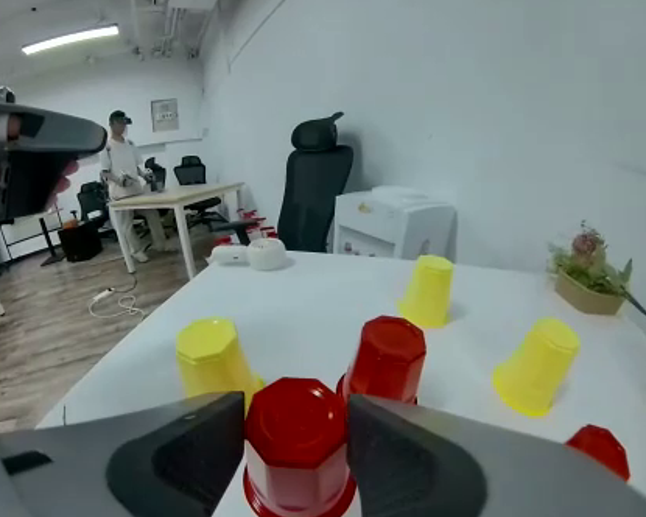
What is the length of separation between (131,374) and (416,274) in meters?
0.355

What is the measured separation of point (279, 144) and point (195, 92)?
3.390 metres

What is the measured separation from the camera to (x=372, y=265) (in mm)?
462

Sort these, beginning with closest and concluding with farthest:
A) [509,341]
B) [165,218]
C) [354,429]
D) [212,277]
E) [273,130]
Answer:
1. [354,429]
2. [509,341]
3. [212,277]
4. [273,130]
5. [165,218]

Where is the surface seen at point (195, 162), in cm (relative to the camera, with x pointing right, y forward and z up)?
(-196.4, 327.0, 153.9)

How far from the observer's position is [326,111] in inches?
46.12

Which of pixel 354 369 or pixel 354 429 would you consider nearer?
pixel 354 429

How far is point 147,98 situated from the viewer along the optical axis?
300.2 centimetres

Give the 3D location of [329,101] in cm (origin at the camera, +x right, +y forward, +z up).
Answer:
(4.5, 113.3, 82.4)

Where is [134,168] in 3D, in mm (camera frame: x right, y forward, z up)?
(-1904, 1928, 966)

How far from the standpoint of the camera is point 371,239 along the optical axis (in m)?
0.718

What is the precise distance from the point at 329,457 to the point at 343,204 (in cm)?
76.0

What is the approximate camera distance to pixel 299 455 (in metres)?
0.076

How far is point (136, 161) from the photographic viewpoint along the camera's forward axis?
6.391ft

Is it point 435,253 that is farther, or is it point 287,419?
point 435,253

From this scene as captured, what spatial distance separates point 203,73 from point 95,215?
3.049 m

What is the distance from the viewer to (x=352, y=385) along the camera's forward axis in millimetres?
167

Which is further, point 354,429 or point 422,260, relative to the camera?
point 422,260

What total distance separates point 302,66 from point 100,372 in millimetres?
1662

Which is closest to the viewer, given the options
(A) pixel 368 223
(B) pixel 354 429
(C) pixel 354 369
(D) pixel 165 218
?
(B) pixel 354 429

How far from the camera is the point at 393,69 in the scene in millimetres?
792

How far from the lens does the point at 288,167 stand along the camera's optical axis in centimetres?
127.5

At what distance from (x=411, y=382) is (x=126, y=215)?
2.794 meters
